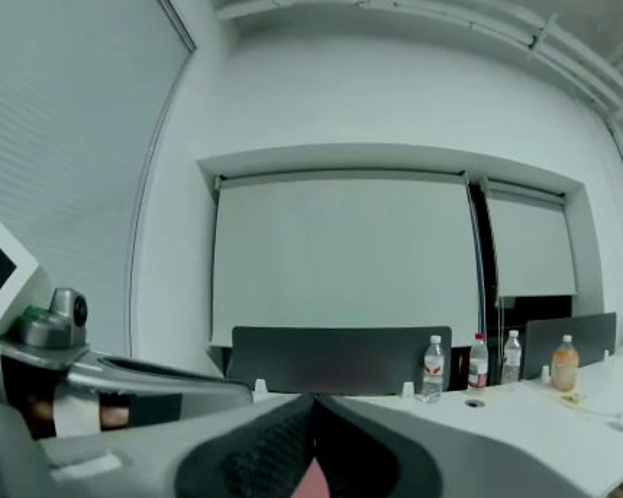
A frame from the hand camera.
i need the depth for the spot at pixel [474, 254]
Report lengths in m. Just the number.

0.891

i need the depth for the spot at pixel [345, 212]
Report lengths in m. Just the number.

0.990

i need the depth for the spot at pixel [248, 206]
Report lengths in m. Just the number.

1.046

i need the depth for the spot at pixel [148, 316]
Report lengths in m. Just the number.

0.635

